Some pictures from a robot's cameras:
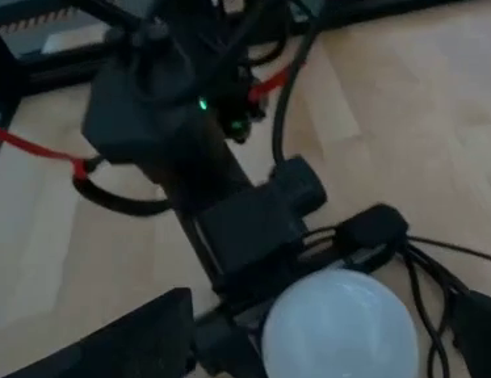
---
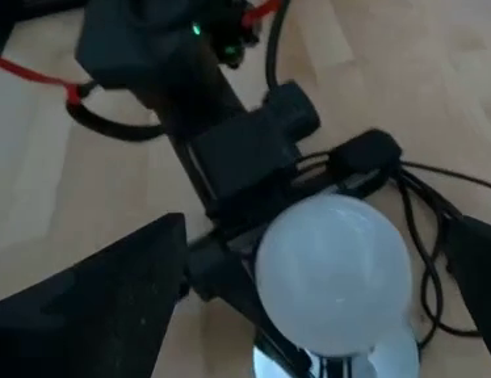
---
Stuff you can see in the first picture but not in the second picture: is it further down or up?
up
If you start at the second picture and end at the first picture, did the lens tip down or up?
up
